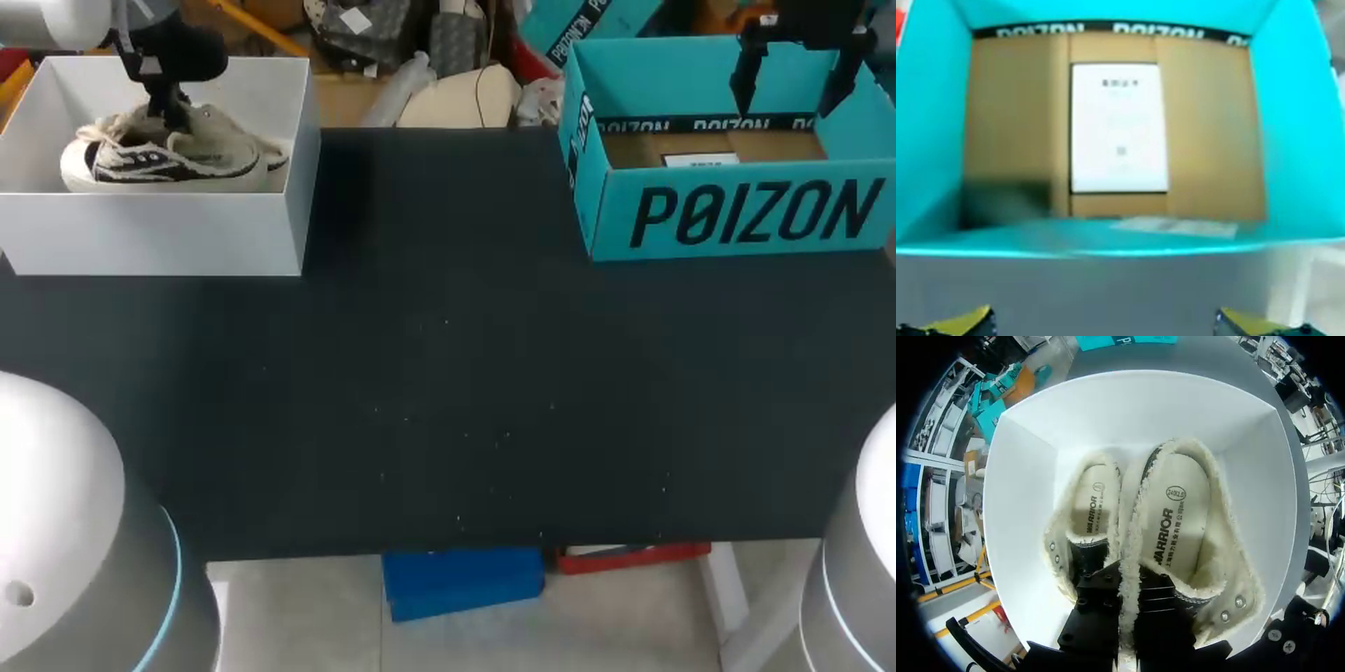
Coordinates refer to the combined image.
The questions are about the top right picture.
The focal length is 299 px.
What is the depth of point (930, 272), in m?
0.347
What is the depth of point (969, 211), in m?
0.344
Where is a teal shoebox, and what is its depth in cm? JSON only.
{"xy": [931, 116], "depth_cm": 26.3}
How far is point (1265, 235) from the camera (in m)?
0.236
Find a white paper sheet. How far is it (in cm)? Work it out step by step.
Pixel: (1118, 128)
Opposite edges: (1071, 129), (1165, 129)
Size in the image = 1165 - 1071 = 94 px
Actual size ~ 11.5 cm
Distance = focal length * actual size / size in the image = 299 * 11.5 / 94 = 36.6 cm
